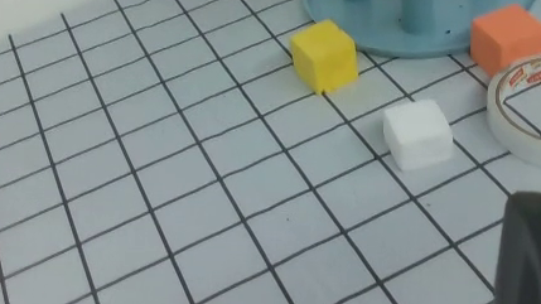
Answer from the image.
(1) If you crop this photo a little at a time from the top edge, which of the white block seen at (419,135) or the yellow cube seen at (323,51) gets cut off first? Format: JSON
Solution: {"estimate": "the yellow cube"}
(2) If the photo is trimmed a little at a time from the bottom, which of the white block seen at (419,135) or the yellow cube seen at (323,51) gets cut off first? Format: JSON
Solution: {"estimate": "the white block"}
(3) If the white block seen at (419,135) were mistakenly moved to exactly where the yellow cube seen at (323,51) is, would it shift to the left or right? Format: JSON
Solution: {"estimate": "left"}
